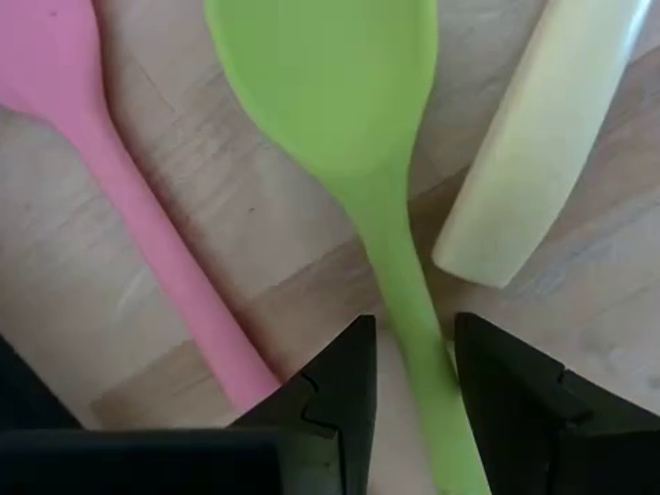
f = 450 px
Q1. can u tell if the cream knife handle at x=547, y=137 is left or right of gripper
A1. right

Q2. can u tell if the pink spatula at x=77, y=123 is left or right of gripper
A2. left

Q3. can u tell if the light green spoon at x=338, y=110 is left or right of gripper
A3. left

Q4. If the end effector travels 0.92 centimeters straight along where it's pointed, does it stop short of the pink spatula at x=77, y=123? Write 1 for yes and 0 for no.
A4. 1

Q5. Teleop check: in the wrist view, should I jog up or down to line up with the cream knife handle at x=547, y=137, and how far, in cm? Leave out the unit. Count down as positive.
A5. -5

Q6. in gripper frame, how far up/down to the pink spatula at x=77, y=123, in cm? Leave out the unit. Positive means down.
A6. -5

